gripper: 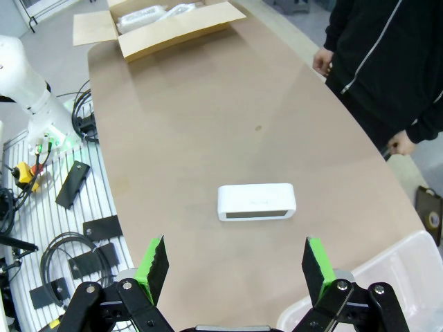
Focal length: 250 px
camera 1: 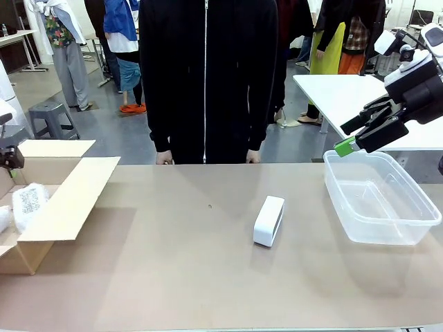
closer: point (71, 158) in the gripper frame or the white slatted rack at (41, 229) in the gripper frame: The white slatted rack at (41, 229) in the gripper frame.
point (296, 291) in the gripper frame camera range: 41.1 centimeters.
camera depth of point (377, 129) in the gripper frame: 66.8 centimeters.
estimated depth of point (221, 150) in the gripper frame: 54.1 centimeters.
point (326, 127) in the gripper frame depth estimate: 55.8 centimeters.
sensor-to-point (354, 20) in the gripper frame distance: 52.2 centimeters.
